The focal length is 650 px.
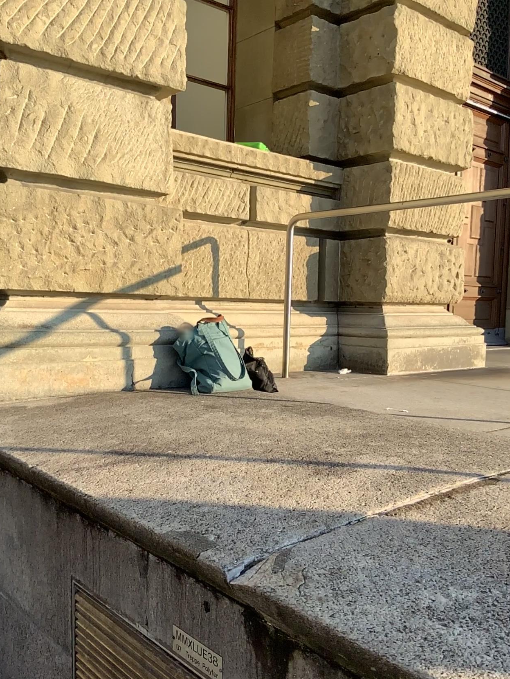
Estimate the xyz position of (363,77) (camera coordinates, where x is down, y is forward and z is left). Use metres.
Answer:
(-1.83, 4.59, -0.76)

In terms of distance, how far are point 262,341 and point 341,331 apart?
2.29 ft

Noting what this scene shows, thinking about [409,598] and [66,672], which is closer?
[409,598]

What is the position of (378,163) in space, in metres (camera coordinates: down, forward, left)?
(-1.23, 4.59, -0.86)

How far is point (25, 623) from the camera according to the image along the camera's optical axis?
7.09ft

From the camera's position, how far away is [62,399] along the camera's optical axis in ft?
8.79

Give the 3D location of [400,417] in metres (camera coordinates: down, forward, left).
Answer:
(0.29, 2.43, -0.54)

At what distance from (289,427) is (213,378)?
94cm

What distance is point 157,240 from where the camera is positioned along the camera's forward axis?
3.26 meters

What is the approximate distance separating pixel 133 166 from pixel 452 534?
7.97 feet

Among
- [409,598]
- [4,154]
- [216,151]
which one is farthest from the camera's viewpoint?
[216,151]

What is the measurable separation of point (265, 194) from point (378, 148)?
905 mm

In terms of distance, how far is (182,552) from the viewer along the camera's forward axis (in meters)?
1.23

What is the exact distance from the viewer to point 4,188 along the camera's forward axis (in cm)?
272

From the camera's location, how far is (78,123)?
2948 mm

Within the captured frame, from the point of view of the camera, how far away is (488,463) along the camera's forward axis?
1.74 metres

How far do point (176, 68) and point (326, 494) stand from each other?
8.31 ft

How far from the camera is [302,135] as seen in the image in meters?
4.74

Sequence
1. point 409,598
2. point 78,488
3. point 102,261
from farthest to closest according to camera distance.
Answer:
point 102,261
point 78,488
point 409,598

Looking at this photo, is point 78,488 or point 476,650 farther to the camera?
point 78,488

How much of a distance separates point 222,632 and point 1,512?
4.26ft

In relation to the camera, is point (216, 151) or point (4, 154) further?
point (216, 151)

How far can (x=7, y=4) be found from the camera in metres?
2.67
